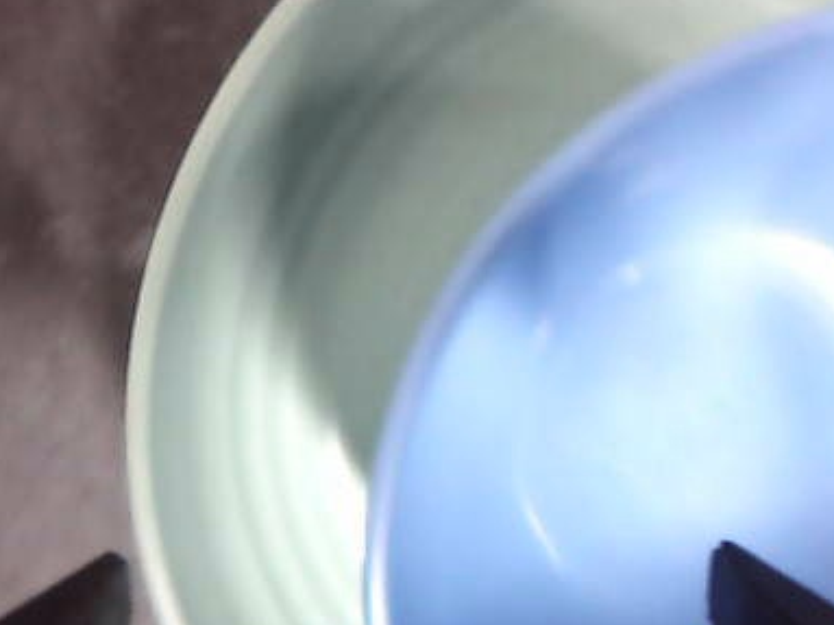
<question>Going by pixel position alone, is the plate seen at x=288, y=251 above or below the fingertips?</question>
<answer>Above</answer>
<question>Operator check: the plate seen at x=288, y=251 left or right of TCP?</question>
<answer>left</answer>
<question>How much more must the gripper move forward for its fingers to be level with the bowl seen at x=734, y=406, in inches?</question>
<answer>2.4</answer>
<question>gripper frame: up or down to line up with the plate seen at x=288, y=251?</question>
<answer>up</answer>
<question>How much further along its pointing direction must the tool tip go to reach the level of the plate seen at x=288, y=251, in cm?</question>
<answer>4.8</answer>
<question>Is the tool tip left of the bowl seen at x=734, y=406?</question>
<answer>Yes</answer>
